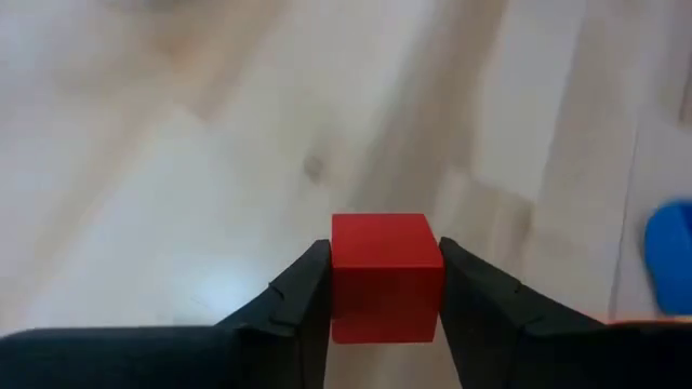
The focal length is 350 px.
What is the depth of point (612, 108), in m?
0.186
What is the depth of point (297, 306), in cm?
6.6
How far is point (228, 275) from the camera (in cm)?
13.9
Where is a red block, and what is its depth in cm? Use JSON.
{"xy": [387, 271], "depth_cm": 9.0}
